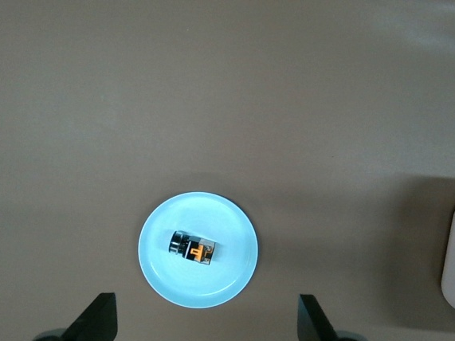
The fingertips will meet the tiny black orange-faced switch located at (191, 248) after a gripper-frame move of 1.7 inches to the left, 1.7 inches down and 11.6 inches forward.
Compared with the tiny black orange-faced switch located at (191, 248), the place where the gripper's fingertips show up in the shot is lower.
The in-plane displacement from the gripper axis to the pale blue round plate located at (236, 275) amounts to 1.0 inches to the right and 3.8 inches down.
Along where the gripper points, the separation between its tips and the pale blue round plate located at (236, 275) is 12.8 inches.
